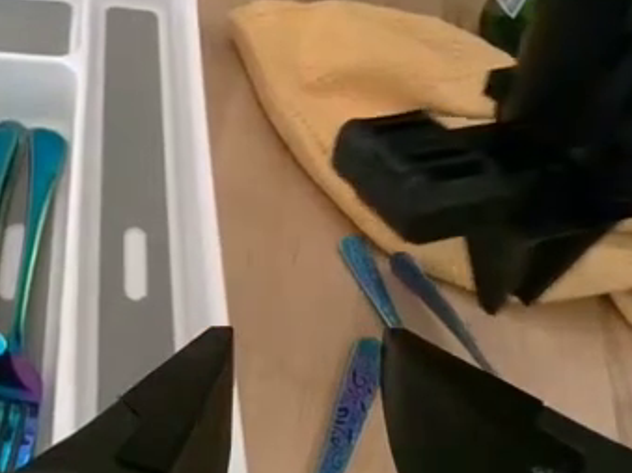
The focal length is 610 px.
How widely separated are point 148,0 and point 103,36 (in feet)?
0.142

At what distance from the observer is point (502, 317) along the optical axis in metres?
0.347

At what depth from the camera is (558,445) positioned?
6.6cm

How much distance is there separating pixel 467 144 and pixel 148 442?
17.0 cm

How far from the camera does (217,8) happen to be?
43.6cm

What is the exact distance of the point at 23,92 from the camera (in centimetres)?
30.1

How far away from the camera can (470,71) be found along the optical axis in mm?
433

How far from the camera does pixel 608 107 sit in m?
0.201

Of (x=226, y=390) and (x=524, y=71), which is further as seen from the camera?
(x=524, y=71)

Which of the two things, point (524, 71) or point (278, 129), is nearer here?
point (524, 71)

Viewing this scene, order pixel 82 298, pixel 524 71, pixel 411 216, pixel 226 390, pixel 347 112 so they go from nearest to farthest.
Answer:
pixel 226 390
pixel 411 216
pixel 524 71
pixel 82 298
pixel 347 112

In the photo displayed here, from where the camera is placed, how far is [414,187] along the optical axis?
188 millimetres

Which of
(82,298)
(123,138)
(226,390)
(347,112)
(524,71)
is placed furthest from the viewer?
(347,112)

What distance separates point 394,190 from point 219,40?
0.891ft

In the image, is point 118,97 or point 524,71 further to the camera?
point 118,97

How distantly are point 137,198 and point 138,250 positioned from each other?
3.3 centimetres

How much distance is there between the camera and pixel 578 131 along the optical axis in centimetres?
21.1

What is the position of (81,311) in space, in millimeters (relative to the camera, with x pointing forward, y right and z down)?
(266, -108, 35)

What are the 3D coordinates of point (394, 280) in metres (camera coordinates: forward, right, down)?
(0.339, 0.041, 0.024)

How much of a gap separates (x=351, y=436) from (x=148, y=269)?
126 mm

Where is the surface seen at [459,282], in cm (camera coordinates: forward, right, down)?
(34.4, 7.7, 2.5)

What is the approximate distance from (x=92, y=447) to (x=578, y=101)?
0.636 feet

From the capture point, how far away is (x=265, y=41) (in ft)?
1.296
